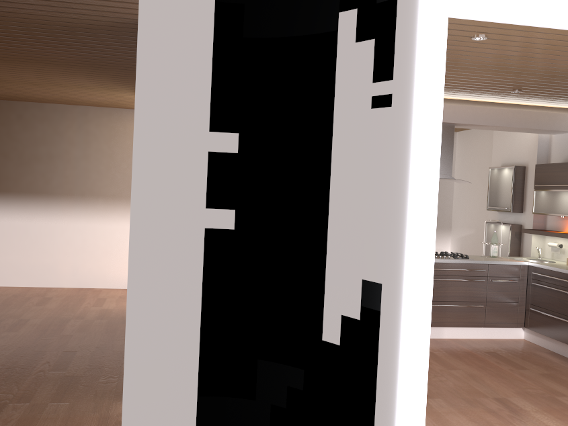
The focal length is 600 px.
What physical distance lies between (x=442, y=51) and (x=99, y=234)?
6926mm

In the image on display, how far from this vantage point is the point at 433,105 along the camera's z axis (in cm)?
300

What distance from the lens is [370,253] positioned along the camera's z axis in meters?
2.94

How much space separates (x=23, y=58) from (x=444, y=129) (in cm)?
445

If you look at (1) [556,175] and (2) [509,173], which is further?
(2) [509,173]

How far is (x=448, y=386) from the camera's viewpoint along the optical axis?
5034 millimetres

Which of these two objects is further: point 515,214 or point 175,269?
point 515,214

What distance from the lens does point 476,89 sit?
19.9 ft

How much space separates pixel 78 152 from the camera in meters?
8.73

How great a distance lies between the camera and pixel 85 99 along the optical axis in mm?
8083

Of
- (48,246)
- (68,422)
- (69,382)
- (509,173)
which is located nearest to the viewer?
(68,422)

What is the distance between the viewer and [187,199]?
9.06ft

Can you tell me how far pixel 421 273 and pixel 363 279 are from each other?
12.3 inches

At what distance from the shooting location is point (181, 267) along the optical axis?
277cm

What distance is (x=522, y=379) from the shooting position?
5.34m

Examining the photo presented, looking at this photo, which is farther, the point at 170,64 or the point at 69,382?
the point at 69,382

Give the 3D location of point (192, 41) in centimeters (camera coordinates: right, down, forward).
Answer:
(-42, -79, 273)

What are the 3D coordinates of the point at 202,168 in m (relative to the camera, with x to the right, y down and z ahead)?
(-0.38, -0.20, 2.77)

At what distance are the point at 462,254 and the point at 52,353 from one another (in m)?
4.48

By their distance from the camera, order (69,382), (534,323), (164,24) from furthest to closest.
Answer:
(534,323) → (69,382) → (164,24)

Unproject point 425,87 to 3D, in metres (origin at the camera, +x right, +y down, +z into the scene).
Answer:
(0.70, -0.62, 2.96)

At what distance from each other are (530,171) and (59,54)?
18.6 feet

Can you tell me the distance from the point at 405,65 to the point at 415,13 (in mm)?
257
